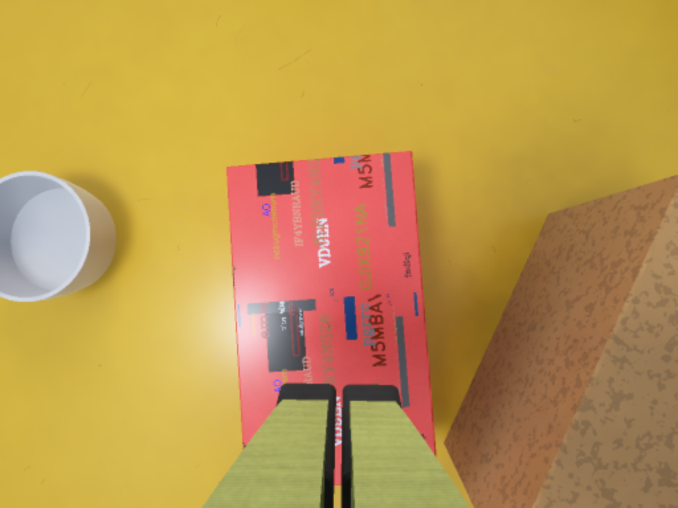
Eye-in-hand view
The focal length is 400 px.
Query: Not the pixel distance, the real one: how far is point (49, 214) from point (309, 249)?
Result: 15 centimeters
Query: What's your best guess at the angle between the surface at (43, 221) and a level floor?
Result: 0 deg
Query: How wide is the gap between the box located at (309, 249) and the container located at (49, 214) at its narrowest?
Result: 7 centimeters
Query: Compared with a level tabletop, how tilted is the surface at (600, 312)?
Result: 90 deg
